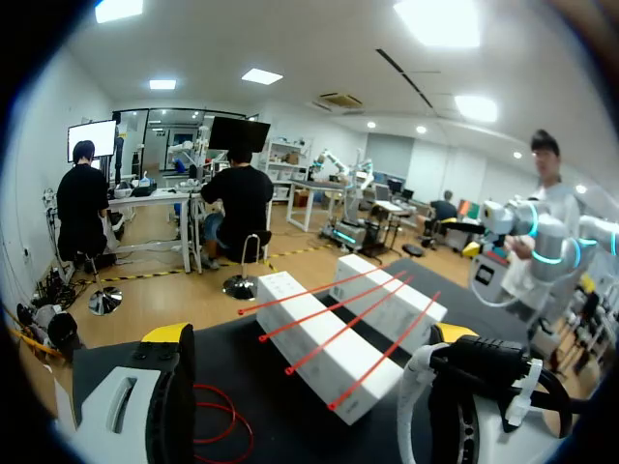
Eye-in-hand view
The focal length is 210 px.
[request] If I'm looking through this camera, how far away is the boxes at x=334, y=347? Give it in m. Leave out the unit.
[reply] 0.24
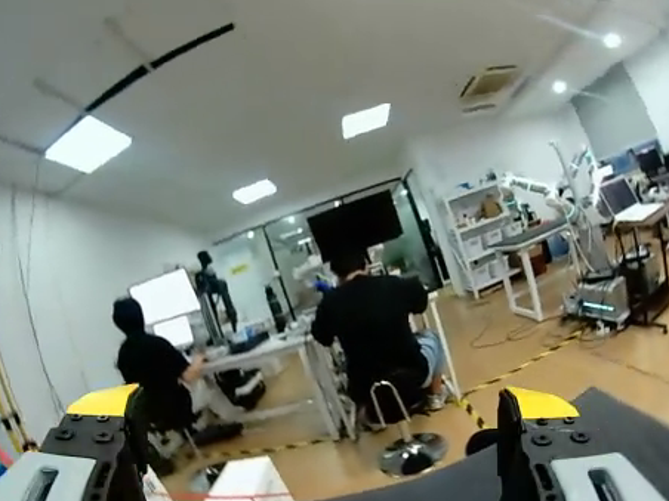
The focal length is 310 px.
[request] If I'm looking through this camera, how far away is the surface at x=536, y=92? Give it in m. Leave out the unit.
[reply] 3.52
